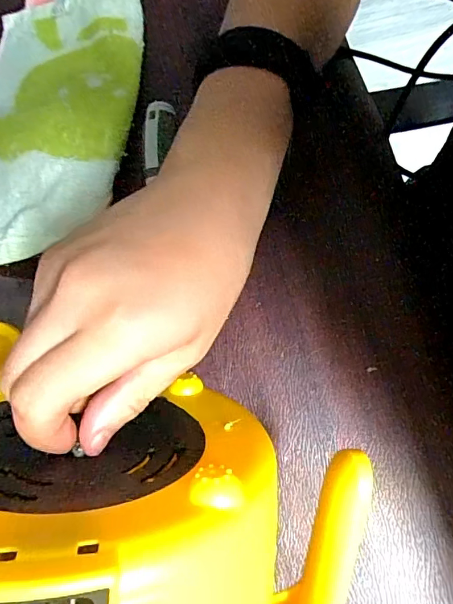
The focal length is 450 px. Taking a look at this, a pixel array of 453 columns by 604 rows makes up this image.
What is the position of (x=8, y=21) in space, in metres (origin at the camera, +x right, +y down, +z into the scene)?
(-0.197, -0.254, 0.412)

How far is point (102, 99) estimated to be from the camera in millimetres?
361

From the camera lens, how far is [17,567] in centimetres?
11.3

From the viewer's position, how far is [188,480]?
155 millimetres

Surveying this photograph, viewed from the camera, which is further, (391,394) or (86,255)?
(391,394)

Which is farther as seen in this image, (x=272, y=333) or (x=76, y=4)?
(x=76, y=4)

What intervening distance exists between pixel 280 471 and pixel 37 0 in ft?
1.47

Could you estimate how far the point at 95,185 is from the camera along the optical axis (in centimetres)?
33.7

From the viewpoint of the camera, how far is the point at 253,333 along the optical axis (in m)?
0.32

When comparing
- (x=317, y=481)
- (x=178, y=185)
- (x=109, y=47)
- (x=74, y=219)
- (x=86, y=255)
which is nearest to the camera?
(x=86, y=255)

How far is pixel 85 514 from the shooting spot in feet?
0.45

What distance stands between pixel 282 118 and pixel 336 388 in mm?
180

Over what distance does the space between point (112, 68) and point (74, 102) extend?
4.4cm

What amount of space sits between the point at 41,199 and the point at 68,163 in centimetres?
3.3

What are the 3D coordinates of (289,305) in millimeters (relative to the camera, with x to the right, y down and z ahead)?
(45, 2, 322)

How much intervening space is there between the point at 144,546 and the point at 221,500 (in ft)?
0.09

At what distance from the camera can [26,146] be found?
0.34 meters

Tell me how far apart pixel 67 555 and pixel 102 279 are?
0.08m

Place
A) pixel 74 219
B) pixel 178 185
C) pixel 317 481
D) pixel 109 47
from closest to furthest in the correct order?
1. pixel 178 185
2. pixel 317 481
3. pixel 74 219
4. pixel 109 47

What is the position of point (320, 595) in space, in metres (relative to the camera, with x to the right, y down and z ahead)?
(0.044, 0.137, 0.215)

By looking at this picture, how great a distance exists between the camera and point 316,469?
29.3 centimetres

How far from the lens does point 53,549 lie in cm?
11.9

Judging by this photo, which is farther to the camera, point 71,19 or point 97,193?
point 71,19
